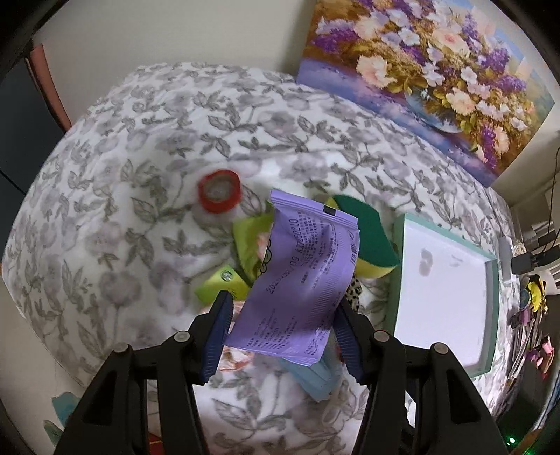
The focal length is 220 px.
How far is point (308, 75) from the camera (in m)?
0.36
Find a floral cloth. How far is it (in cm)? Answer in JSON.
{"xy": [113, 242], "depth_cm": 22.7}
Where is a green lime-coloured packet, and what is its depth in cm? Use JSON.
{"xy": [226, 278], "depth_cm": 21.1}
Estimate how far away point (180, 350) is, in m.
0.07
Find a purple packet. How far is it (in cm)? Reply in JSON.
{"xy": [284, 320], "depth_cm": 9.8}
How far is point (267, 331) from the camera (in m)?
0.10
